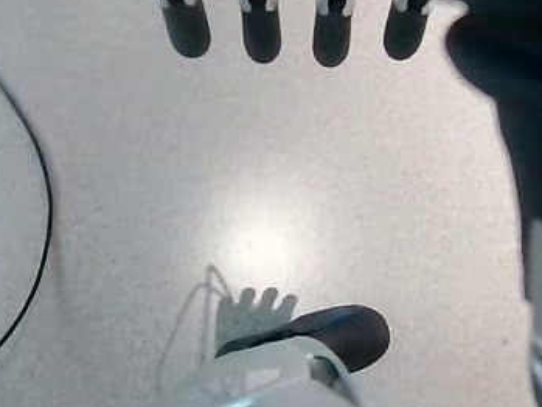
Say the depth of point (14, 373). That's 52.5 centimeters.
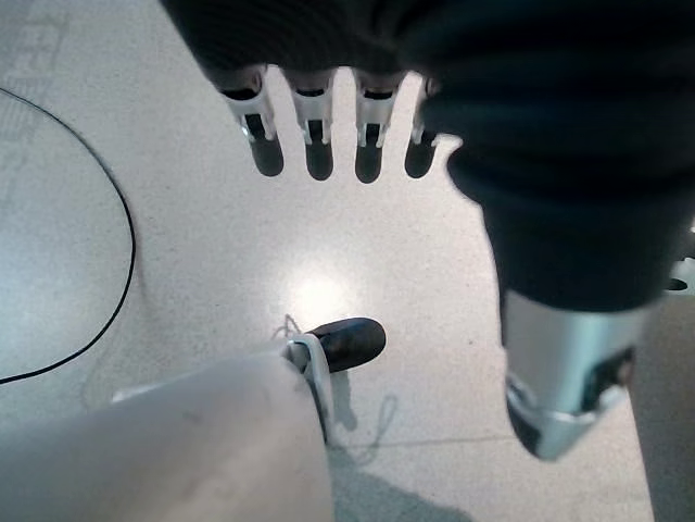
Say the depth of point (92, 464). That's 13.8 centimeters.
